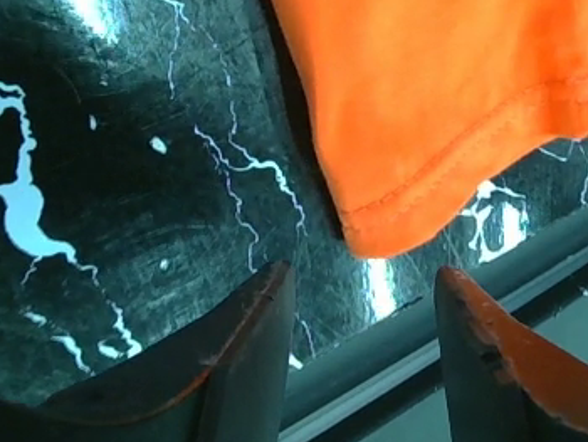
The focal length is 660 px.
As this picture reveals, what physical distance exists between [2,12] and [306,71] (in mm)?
63

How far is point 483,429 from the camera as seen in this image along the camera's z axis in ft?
0.28

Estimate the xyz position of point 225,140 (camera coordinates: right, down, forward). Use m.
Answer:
(-0.016, -0.019, 0.158)

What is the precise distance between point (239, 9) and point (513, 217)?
0.13 metres

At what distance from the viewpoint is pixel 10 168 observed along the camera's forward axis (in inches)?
5.39

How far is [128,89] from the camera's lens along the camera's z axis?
0.466 ft

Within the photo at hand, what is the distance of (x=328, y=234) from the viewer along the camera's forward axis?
0.18 metres

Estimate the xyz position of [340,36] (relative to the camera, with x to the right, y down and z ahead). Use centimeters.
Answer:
(1.1, -4.3, 15.2)

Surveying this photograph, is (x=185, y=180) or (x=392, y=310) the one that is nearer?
(x=185, y=180)

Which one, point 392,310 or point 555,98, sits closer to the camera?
point 555,98

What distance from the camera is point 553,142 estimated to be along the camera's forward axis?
0.22m

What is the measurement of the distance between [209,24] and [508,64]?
90 mm

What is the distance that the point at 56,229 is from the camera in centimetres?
14.6

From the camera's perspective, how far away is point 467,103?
18.1 cm

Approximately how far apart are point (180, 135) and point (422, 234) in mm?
72

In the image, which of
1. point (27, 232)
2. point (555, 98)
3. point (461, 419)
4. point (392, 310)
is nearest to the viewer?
point (461, 419)

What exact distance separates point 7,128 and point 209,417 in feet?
0.28

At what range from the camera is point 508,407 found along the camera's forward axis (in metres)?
0.07

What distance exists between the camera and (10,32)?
12.7 centimetres

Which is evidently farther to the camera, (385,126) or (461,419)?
(385,126)

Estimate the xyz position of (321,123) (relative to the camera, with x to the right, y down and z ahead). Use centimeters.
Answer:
(0.7, -2.4, 15.9)

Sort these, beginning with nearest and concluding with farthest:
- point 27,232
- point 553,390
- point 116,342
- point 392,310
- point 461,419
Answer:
point 553,390
point 461,419
point 27,232
point 116,342
point 392,310

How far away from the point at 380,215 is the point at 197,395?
10.6 centimetres
